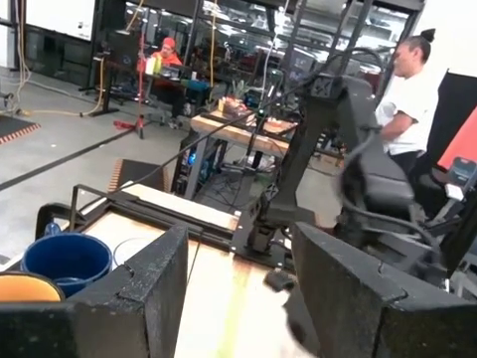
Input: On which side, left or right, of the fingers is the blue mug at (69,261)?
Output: left
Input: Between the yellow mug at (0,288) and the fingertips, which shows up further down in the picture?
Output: the yellow mug at (0,288)
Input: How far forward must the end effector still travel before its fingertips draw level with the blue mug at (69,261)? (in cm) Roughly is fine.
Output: 29 cm
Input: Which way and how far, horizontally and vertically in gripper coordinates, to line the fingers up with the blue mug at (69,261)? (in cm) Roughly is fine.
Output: left by 21 cm, down by 21 cm
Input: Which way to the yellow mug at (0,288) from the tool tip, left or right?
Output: left
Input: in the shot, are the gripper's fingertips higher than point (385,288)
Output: yes
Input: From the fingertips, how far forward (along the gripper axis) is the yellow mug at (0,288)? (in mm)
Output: 182 mm
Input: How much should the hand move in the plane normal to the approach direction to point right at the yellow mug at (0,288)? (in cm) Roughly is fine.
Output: left by 24 cm, down by 17 cm
